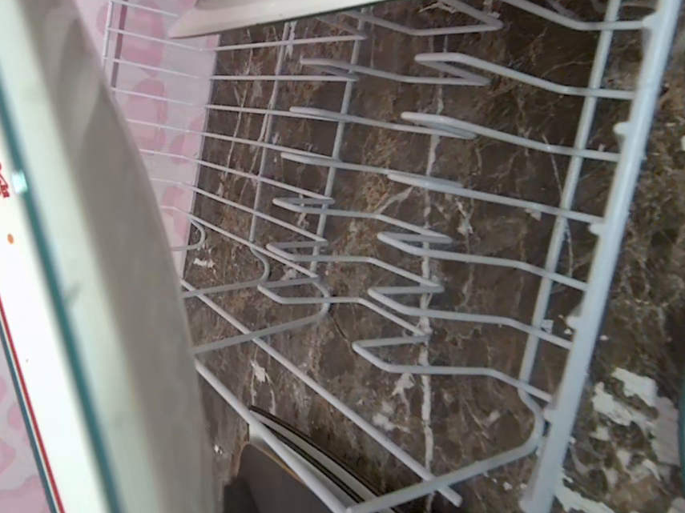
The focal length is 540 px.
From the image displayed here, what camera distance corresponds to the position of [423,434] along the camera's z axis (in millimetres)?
347

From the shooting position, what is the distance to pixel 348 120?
1.268 ft

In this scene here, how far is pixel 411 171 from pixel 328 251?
0.281 feet

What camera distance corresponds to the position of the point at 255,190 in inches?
18.55

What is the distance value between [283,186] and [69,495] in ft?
1.036

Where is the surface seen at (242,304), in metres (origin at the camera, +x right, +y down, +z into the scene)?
(-0.093, 0.040, 0.482)

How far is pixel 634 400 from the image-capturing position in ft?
0.898

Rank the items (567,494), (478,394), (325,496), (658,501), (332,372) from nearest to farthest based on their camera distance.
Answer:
(325,496) → (658,501) → (567,494) → (478,394) → (332,372)

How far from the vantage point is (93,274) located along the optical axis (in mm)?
60

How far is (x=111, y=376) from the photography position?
6.1 cm

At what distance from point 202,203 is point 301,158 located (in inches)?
6.64

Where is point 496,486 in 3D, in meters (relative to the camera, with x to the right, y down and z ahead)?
(0.072, 0.107, 0.316)

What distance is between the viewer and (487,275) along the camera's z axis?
320mm

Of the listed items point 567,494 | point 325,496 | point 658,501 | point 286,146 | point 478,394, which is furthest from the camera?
point 286,146

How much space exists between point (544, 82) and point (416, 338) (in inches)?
5.85

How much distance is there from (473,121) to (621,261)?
10.0cm

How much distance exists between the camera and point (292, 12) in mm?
171

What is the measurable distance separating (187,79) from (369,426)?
37.3 centimetres

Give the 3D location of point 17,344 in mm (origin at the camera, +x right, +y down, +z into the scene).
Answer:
(-102, 27, 154)

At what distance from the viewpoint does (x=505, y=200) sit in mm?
310

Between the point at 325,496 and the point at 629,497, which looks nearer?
the point at 325,496

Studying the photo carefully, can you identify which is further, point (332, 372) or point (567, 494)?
point (332, 372)
